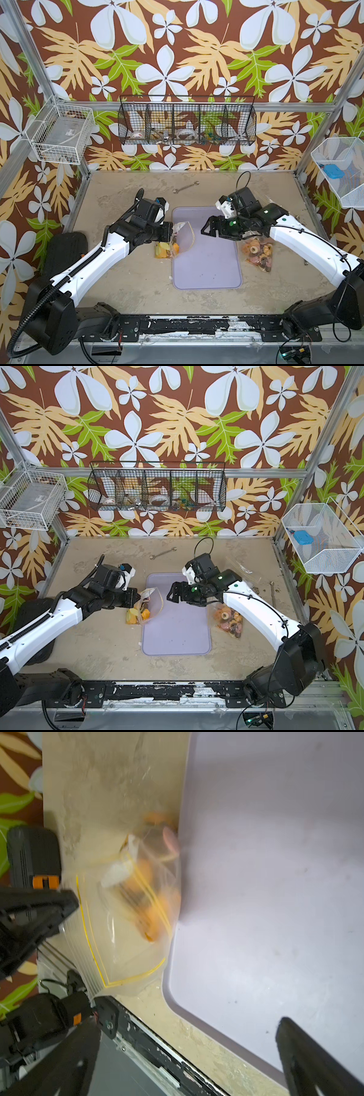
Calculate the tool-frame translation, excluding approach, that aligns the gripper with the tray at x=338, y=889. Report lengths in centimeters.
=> Right by 13.9 centimeters and up by 2.2 centimeters.
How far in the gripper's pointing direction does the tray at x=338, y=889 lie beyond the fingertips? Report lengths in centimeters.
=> Approx. 11.7 centimeters.
